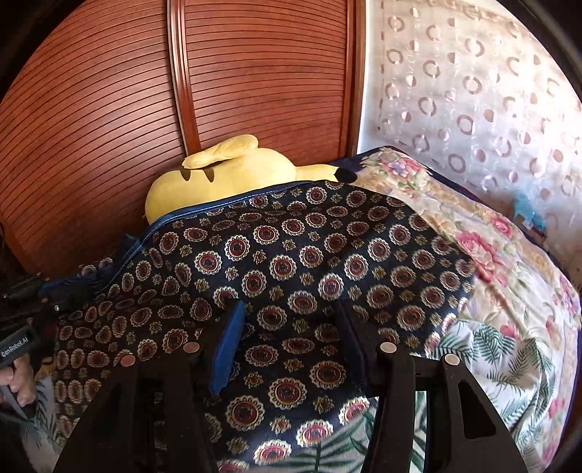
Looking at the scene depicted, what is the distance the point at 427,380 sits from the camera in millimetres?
59

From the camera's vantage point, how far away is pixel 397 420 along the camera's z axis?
4.1 cm

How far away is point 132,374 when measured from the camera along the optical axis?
5.3cm

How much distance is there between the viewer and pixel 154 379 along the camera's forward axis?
5.5 cm

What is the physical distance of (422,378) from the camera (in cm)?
6.0

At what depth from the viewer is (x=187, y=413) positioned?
0.044 meters

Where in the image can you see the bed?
(509, 368)

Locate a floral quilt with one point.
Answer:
[484, 251]

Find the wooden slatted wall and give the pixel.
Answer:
[109, 109]

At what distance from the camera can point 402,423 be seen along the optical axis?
0.130 ft

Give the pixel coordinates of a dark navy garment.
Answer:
(291, 269)
